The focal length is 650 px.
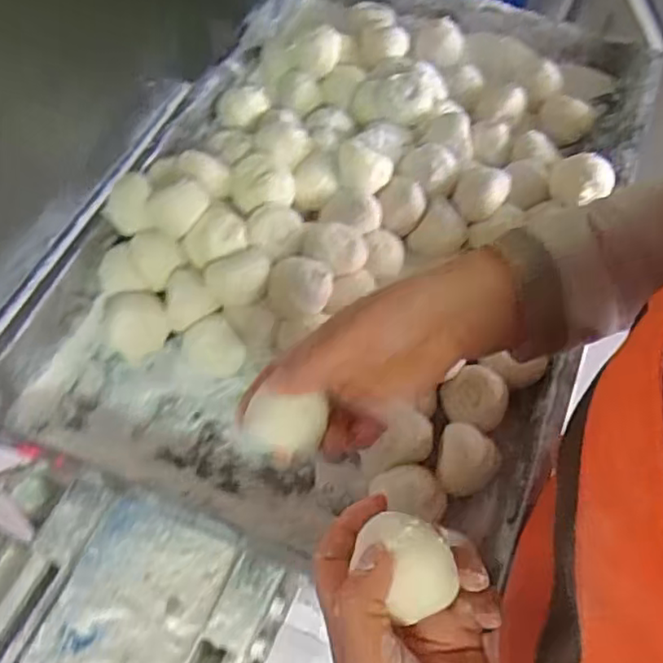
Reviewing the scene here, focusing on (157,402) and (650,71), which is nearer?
(157,402)

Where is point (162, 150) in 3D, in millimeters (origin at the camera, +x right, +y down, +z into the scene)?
(-147, -156, 585)

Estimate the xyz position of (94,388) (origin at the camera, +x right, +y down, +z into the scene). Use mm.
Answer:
(-185, 46, 510)

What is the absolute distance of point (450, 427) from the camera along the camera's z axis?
0.459 metres

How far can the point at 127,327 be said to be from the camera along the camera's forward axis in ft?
1.686

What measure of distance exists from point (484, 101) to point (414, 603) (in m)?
0.540

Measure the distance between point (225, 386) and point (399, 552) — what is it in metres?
0.270

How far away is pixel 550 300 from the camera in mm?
377

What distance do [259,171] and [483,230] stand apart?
194 mm

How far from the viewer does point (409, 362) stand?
0.370 meters

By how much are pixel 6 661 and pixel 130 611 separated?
0.086 metres

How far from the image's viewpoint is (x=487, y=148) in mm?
608

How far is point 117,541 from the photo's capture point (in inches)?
17.94

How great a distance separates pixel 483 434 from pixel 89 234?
1.133 feet

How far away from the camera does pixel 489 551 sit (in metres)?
0.422

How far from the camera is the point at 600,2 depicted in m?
1.161

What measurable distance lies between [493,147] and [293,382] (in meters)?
0.359

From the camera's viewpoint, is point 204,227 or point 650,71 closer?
point 204,227

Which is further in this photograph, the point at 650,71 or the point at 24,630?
the point at 650,71

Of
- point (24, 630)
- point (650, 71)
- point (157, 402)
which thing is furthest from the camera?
point (650, 71)

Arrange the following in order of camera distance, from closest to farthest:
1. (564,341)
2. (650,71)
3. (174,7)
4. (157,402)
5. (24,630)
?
1. (564,341)
2. (24,630)
3. (157,402)
4. (650,71)
5. (174,7)

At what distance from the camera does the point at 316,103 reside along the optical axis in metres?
0.657

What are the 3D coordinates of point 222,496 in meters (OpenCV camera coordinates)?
(-0.078, 0.119, 0.458)
